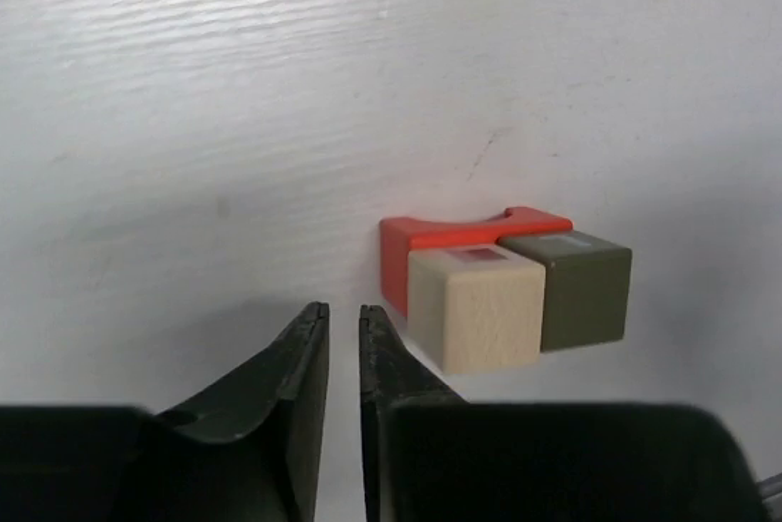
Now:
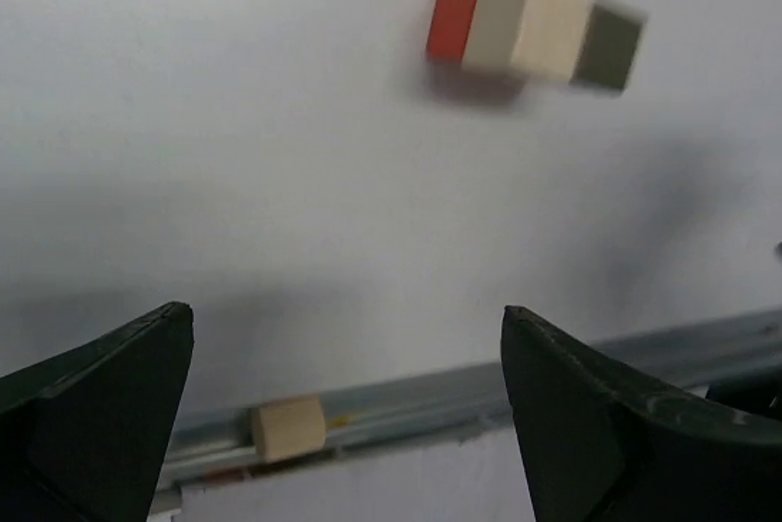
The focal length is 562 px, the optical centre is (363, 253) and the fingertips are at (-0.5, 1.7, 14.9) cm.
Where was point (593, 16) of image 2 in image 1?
[550, 283]
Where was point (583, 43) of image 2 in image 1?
[543, 318]
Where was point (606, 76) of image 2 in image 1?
[592, 335]
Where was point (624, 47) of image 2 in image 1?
[610, 294]
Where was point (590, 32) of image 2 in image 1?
[552, 300]
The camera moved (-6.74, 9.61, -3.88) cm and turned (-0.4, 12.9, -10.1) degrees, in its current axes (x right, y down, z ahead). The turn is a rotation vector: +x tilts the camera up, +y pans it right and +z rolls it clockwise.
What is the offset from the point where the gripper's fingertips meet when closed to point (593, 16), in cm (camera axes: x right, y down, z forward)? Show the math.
In image 1: (550, 283)
Lens distortion: small
Corrected for the turn = (550, 283) rotated by (0.4, -12.9, 10.1) degrees = (410, 298)
Disparity in y = 298 - 16 = 282 px
Pixels from centre = 298 - 253 = 45 px
Depth = (focal length * move down - pixels from centre * move ahead) / disparity = (562 * 9.61 - 45 * (-3.88)) / 282 = (5400.82 - (-174.6)) / 282 = 5575.42 / 282 = 19.8 cm
Right of the camera ~ 8.2 cm
Down from the camera ~ -8.5 cm
From the fingertips = (right, down, depth) - fingertips = (8.2, -8.5, 19.8) - (-0.5, 1.7, 14.9) = (8.7, -10.2, 4.9) cm
Between the fingers? no
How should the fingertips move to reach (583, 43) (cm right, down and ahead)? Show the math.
In image 1: (543, 318)
Lens distortion: small
Corrected for the turn = (543, 318) rotated by (0.4, -12.9, 10.1) degrees = (398, 330)
Disparity in y = 330 - 43 = 287 px
Pixels from centre = 330 - 253 = 77 px
Depth = (focal length * move down - pixels from centre * move ahead) / disparity = (562 * 9.61 - 77 * (-3.88)) / 287 = (5400.82 - (-298.76)) / 287 = 5699.58 / 287 = 19.9 cm
Right of the camera = (x - centre x) * depth / focal length = (583 - 363) * 19.9 / 562 = 7.8 cm
Down from the camera = (y - centre y) * depth / focal length = (43 - 253) * 19.9 / 562 = -7.4 cm
From the fingertips = (right, down, depth) - fingertips = (7.8, -7.4, 19.9) - (-0.5, 1.7, 14.9) = (8.3, -9.1, 5.0) cm
Between the fingers? no
